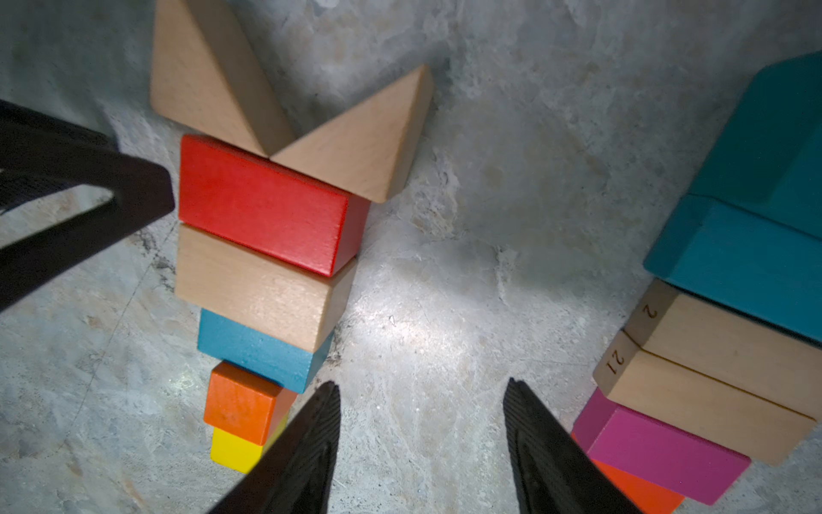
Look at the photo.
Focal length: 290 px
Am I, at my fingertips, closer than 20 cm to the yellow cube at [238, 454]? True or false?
true

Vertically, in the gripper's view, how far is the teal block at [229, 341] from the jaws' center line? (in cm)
up 0.4 cm

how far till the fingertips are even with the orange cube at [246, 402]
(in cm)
2.0 cm

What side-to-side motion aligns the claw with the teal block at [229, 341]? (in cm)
left 7.9 cm

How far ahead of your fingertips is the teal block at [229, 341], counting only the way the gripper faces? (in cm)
2.9 cm

